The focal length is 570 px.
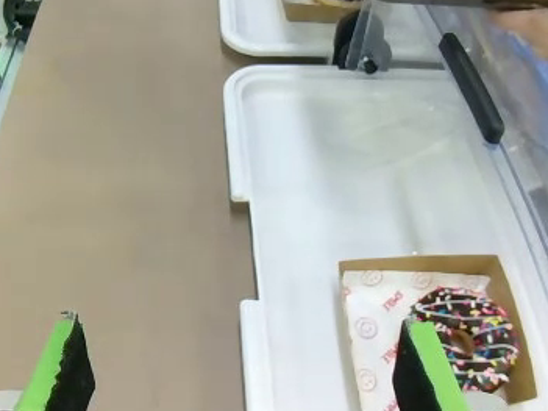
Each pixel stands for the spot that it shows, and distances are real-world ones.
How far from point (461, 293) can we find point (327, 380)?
124 mm

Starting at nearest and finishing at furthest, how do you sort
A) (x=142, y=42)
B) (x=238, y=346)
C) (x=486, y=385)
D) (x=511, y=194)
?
(x=486, y=385), (x=238, y=346), (x=511, y=194), (x=142, y=42)

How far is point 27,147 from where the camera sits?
528 mm

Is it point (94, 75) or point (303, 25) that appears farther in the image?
point (303, 25)

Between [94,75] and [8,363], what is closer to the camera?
[8,363]

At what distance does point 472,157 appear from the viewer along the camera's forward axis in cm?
56.0

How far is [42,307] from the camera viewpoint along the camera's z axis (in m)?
0.425

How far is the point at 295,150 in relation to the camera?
544 millimetres

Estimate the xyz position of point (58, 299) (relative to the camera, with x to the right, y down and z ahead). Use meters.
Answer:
(-0.173, 0.078, 0.432)

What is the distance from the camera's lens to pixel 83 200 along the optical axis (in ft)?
1.622

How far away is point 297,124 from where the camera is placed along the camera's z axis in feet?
1.855

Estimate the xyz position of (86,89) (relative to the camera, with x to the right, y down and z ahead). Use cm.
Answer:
(-20.4, -12.6, 58.5)

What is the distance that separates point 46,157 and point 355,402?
1.193 ft

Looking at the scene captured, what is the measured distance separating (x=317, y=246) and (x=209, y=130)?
0.557ft

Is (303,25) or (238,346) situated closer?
(238,346)

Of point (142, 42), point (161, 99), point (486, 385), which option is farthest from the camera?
point (142, 42)

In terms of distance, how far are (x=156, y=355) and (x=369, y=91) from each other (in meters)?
0.361

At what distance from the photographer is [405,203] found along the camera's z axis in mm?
516

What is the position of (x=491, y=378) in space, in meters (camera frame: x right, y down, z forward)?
(0.160, 0.126, 0.380)

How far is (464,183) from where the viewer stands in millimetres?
536

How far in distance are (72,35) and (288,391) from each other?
496mm

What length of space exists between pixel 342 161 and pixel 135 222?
204mm

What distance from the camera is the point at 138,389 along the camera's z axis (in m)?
0.395
